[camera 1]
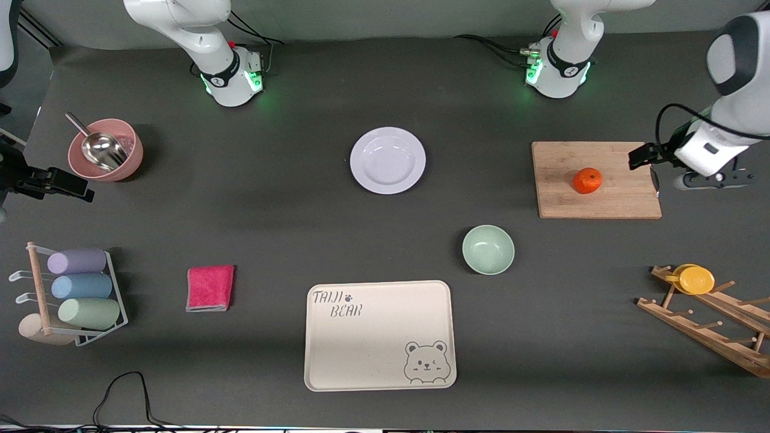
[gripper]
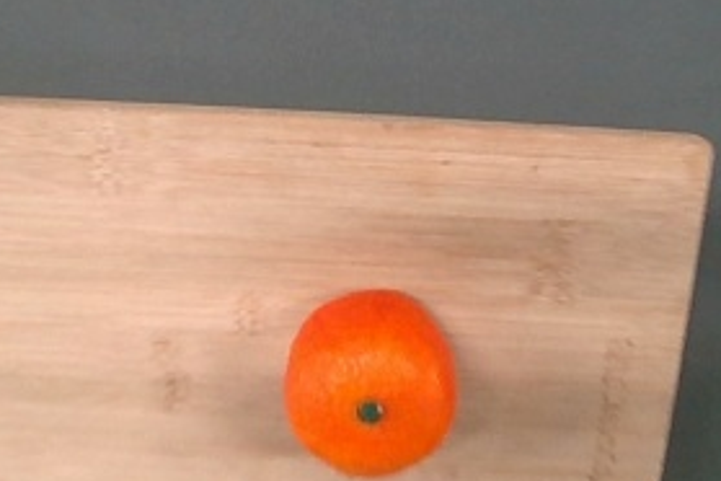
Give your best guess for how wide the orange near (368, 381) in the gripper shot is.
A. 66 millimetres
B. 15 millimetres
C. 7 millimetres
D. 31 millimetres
A

